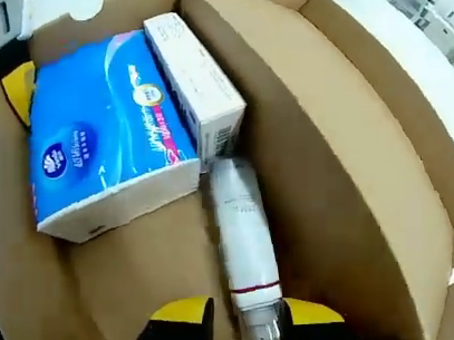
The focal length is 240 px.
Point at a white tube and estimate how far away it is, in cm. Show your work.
Location: (248, 251)
Endpoints: (224, 258), (272, 248)
Size in pixels = √((272 − 224)² + (258 − 248)²) = 49 px
Actual size ≈ 2.7 cm
Depth = focal length × actual size / size in pixels = 240 × 2.7 / 49 = 13.2 cm
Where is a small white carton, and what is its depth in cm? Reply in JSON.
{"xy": [211, 102], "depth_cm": 11.1}
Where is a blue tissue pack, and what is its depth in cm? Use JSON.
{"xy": [114, 156], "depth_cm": 9.9}
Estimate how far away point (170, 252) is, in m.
0.143
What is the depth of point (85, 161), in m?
0.096
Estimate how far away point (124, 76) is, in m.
0.116
